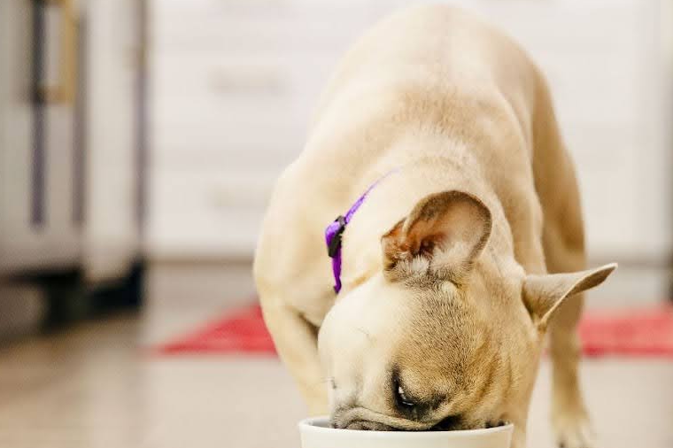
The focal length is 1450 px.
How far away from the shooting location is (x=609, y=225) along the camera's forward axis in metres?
5.19

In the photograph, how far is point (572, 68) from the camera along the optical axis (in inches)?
205

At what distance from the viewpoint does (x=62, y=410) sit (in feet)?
7.75

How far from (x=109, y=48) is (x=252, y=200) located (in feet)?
3.56

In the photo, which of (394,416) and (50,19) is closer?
(394,416)

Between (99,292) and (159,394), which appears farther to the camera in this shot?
(99,292)

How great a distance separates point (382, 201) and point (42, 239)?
2.22 meters

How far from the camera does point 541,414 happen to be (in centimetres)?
236

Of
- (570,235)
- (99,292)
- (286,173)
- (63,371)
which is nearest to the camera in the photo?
(286,173)

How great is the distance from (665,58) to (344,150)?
3739 millimetres

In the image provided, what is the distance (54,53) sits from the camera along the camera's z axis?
11.9 ft

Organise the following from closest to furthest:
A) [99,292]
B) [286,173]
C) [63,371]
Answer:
[286,173] < [63,371] < [99,292]

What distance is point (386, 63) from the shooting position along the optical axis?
6.10 feet

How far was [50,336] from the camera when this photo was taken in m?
3.88

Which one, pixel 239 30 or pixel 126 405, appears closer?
pixel 126 405

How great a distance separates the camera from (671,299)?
5.22 meters

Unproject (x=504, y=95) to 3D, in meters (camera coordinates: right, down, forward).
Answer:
(0.22, -0.17, 1.92)

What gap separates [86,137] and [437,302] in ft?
9.36

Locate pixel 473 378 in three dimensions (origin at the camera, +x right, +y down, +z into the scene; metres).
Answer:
(0.13, 0.14, 1.35)

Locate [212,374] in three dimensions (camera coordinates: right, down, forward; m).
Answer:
(-0.24, 0.29, 2.88)

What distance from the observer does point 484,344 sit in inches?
53.4

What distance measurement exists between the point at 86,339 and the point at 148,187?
150 cm

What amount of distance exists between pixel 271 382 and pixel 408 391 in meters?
1.42
